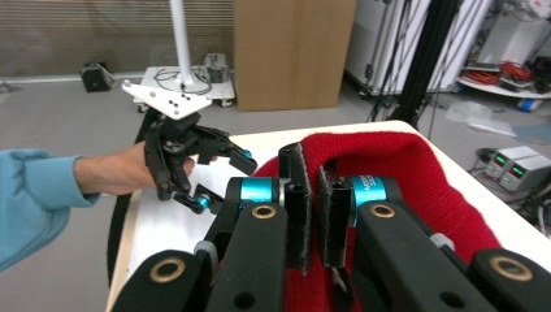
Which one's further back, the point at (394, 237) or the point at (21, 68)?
the point at (21, 68)
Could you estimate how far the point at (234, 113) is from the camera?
1.99 metres
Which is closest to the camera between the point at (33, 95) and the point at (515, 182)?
the point at (515, 182)
